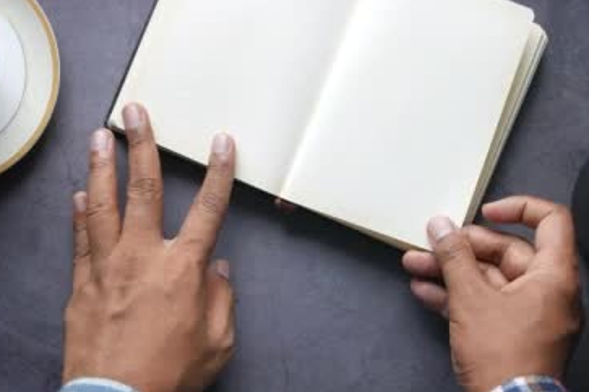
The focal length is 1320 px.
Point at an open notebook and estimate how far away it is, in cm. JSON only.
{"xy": [330, 70], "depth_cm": 74.2}
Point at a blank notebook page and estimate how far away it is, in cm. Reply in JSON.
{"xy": [245, 34], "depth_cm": 73.6}
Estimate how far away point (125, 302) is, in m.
0.71
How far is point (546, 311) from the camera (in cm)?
69.3
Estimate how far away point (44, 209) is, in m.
0.75
